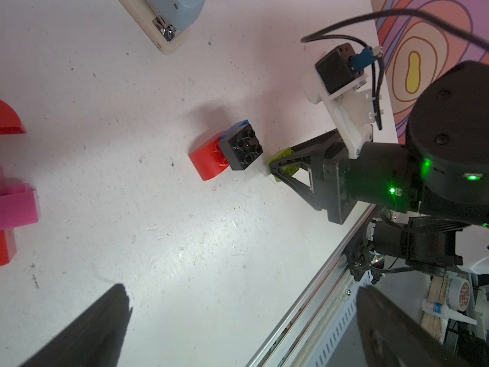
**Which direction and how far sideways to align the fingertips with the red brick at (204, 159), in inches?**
1.4 inches left, roughly.

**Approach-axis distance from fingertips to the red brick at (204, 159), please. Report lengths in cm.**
Approx. 15.7 centimetres.

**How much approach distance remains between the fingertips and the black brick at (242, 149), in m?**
Something like 0.143 metres.

